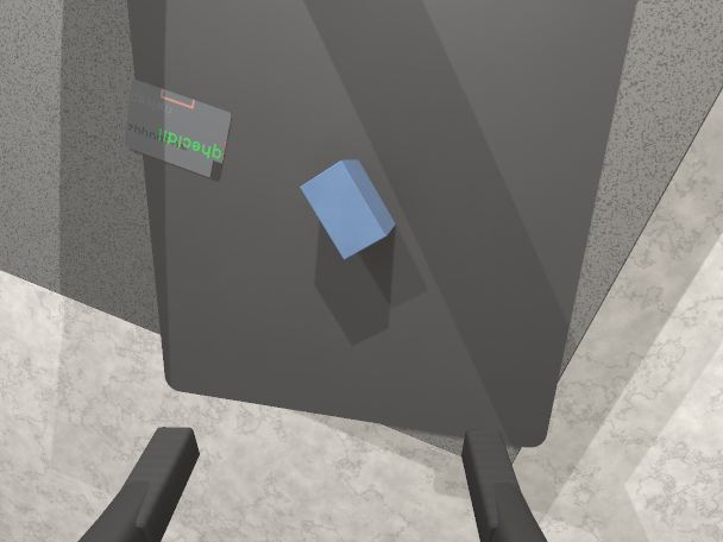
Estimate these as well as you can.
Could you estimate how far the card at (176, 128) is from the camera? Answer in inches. 12.5 inches.
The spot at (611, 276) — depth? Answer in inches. 11.1 inches.
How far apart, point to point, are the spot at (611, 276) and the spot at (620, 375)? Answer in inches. 35.4 inches.
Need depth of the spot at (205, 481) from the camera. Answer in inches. 55.1 inches.
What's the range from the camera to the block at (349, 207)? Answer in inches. 10.0 inches.
